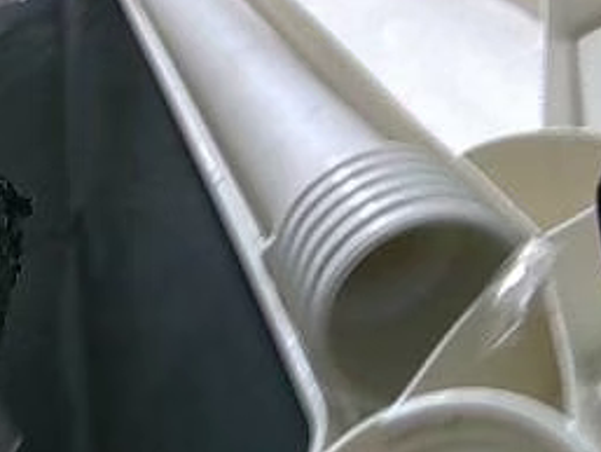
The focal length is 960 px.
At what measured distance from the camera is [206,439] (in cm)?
22.7

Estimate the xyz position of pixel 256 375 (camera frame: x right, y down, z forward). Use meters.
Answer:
(-0.011, 0.036, 0.236)

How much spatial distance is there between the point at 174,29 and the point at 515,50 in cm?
12.8

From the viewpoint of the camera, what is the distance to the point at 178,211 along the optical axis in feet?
1.007

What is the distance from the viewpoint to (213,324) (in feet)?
0.845

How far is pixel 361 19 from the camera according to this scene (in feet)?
1.170

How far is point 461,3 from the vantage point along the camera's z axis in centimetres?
33.3

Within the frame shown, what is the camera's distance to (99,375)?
0.854ft

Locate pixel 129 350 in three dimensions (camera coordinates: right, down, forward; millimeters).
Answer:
(-46, 33, 263)

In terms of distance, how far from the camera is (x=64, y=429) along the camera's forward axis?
0.249m

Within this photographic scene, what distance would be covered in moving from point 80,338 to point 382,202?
120mm

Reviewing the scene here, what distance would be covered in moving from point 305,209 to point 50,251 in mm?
140

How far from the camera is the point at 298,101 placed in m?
0.257

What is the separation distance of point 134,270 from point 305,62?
0.087m

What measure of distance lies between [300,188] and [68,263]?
0.121 metres

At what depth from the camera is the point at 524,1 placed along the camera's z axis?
1.015 feet

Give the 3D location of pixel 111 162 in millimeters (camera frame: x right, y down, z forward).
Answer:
(-70, -23, 352)
